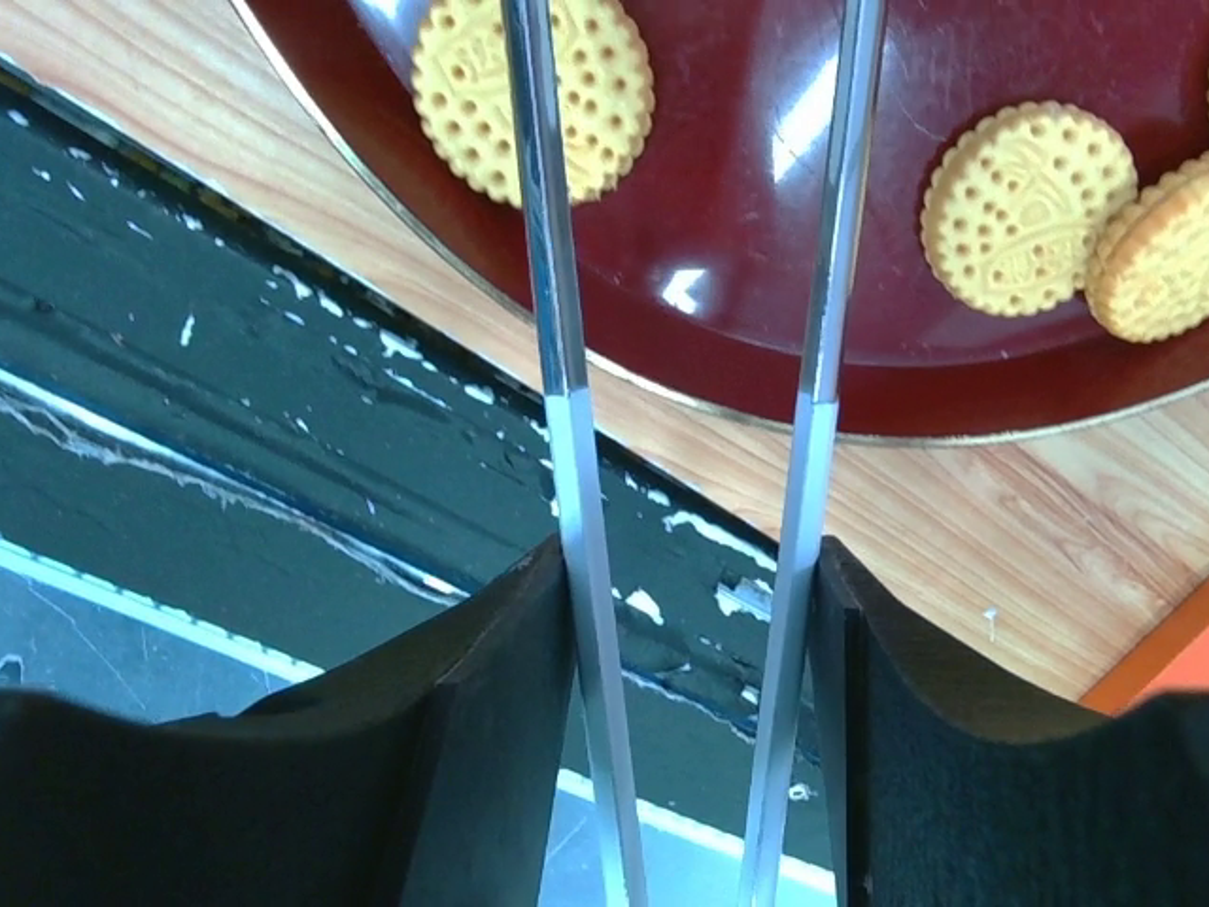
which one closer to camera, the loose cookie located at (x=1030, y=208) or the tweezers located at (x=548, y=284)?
the tweezers
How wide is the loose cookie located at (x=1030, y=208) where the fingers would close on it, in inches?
approx. 1.7 inches
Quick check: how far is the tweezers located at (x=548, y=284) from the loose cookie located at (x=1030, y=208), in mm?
approx. 120 millimetres
